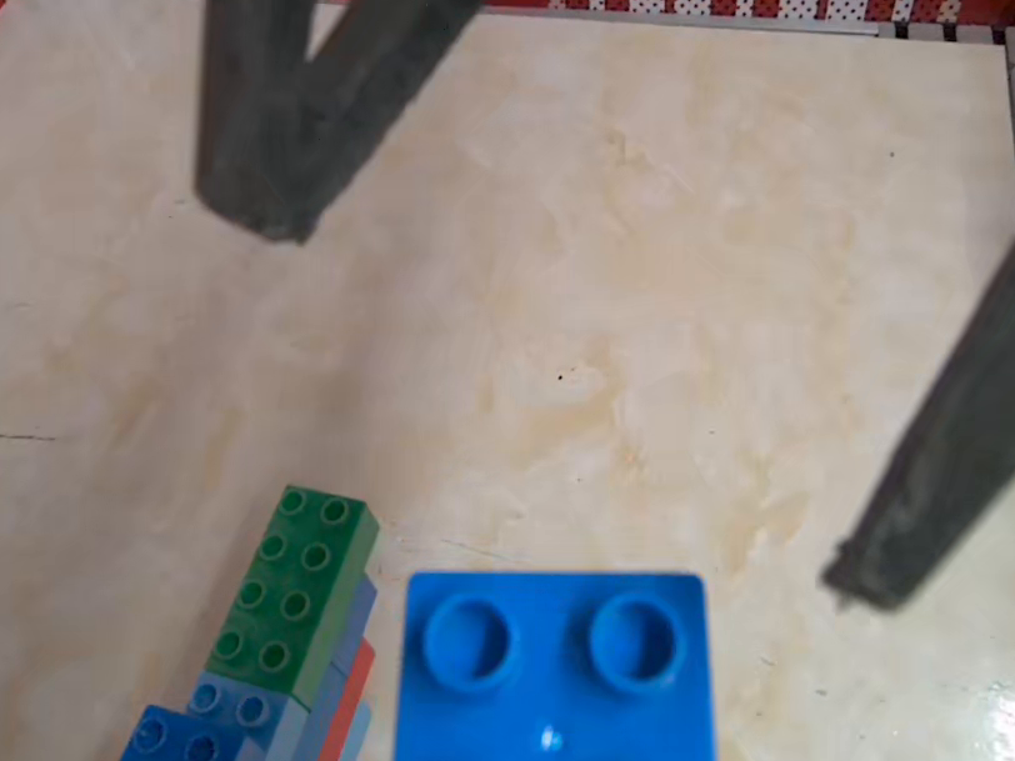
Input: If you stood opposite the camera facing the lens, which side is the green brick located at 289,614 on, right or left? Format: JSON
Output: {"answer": "right"}
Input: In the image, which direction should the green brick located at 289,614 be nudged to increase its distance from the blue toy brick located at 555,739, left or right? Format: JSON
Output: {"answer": "left"}
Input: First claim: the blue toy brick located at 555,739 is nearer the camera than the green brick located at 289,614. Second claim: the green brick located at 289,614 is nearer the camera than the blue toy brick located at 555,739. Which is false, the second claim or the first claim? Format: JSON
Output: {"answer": "the second claim"}
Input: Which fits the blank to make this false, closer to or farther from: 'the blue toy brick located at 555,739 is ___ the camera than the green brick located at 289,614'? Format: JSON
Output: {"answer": "farther from"}
